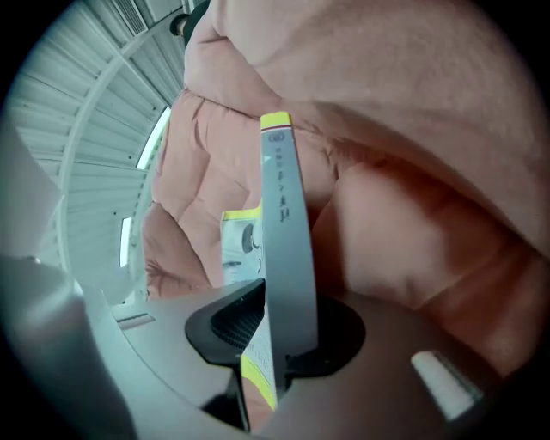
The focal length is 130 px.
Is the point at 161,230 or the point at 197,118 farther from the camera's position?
the point at 161,230

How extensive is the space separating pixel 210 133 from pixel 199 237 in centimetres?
22.3

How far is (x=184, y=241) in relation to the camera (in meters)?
0.300

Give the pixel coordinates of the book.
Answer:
(283, 232)

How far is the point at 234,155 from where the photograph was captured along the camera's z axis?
0.637 ft

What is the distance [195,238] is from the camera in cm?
27.8

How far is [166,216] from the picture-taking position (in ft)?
1.065

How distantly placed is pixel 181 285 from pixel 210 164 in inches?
10.92

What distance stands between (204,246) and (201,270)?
2.60 inches

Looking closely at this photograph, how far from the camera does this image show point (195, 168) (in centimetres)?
25.4

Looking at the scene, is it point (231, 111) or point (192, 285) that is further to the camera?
point (192, 285)

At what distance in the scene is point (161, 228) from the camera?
0.303m

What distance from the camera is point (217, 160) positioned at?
21.8cm

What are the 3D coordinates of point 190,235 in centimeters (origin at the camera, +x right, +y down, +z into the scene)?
(-21.4, 4.5, 28.8)

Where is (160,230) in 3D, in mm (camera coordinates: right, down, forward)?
(-331, 36, 299)

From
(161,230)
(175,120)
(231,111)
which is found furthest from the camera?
(161,230)

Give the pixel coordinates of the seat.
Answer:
[404,223]

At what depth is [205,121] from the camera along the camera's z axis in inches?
8.32

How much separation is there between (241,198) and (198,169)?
14.1 cm
